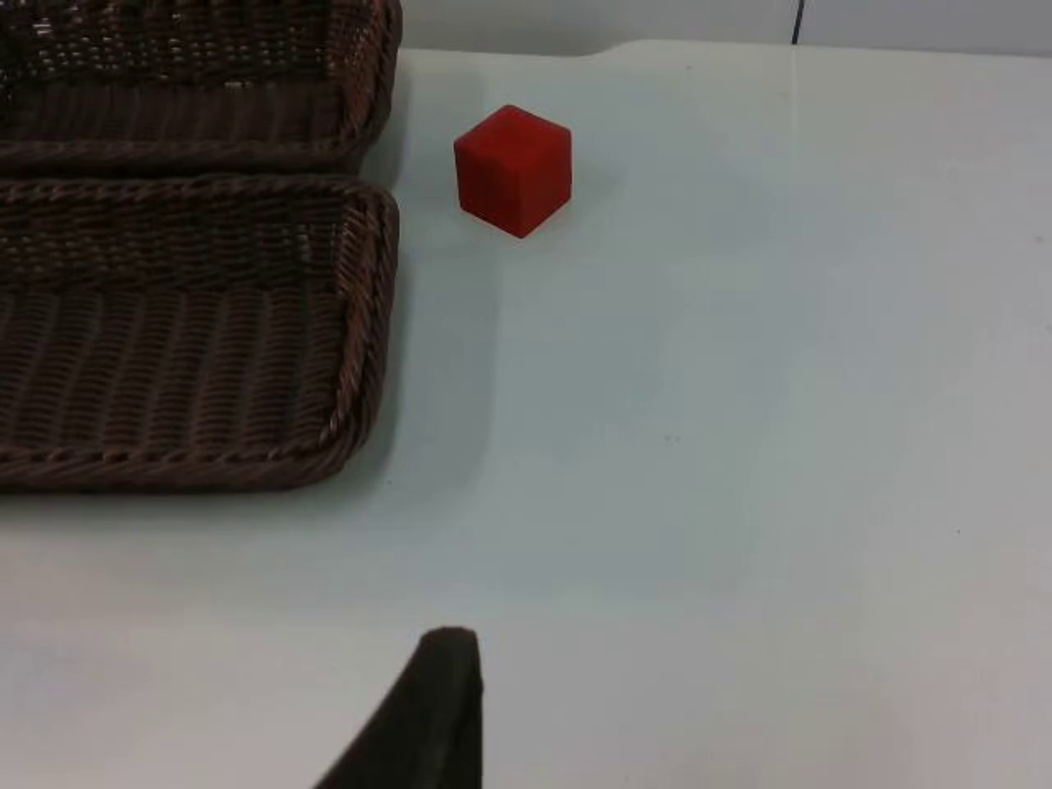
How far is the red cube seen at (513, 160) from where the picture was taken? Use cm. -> 56 centimeters
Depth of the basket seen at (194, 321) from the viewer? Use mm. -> 537 millimeters
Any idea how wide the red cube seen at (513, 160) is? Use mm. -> 76 millimeters
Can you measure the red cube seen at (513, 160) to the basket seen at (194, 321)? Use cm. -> 20 centimeters
